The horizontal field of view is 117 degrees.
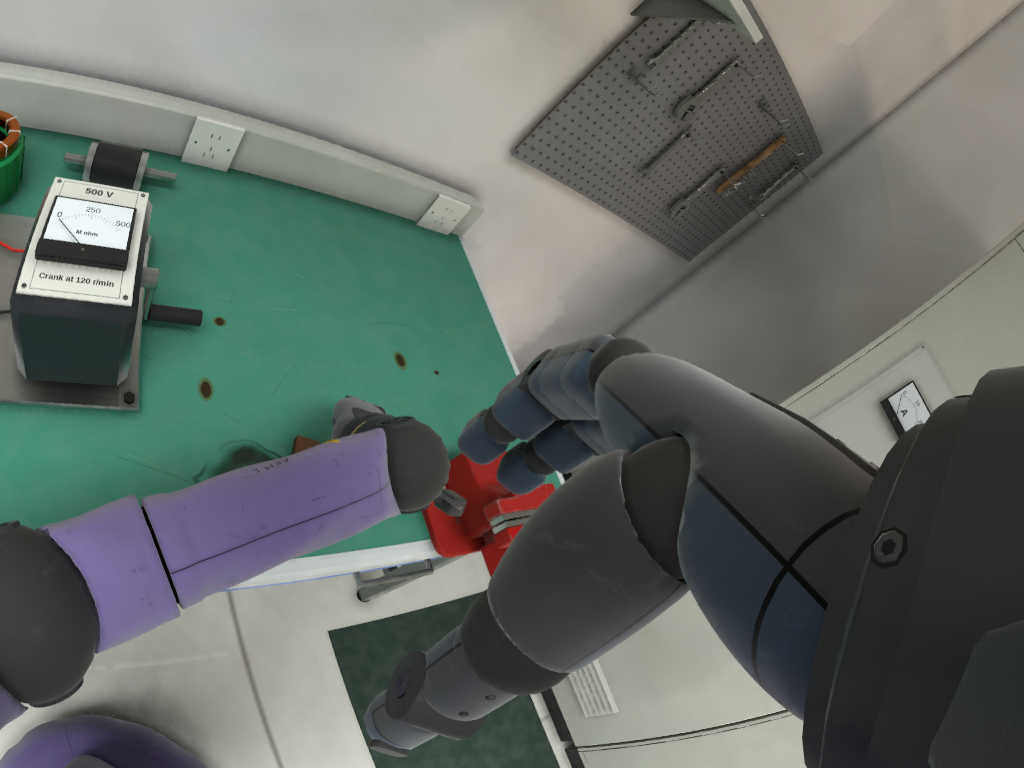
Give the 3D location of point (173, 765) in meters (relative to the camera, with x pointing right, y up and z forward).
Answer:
(-0.631, -0.711, 0.585)

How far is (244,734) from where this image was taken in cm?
84.5

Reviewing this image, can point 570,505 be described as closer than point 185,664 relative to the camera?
Yes

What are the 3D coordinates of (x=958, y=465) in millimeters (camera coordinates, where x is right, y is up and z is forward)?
(39, -7, 31)

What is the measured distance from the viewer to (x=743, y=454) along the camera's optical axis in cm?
6.0

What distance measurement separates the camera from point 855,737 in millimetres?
30

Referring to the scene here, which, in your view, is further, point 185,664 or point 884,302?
point 884,302

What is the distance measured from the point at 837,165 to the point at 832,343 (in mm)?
628

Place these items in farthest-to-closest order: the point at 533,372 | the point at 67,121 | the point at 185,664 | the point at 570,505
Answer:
the point at 185,664, the point at 67,121, the point at 533,372, the point at 570,505

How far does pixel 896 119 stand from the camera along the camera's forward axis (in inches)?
46.61

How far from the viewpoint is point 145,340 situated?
477 millimetres

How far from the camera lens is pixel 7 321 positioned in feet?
1.120

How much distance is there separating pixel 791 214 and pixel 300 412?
1.647 m

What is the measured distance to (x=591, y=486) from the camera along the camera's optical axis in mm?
75

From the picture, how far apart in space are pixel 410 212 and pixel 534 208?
0.348m

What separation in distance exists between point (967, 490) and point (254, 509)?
0.300 metres

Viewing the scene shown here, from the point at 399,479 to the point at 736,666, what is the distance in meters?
1.104

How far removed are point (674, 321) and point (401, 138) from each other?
4.122 ft

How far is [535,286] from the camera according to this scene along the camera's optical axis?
4.908 feet

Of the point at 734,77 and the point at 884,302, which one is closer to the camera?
the point at 734,77

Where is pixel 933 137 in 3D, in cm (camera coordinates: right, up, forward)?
(139.8, 81.8, 109.7)

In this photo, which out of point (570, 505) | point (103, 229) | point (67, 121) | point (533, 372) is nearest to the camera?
point (570, 505)

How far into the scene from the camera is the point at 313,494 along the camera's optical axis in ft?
0.937
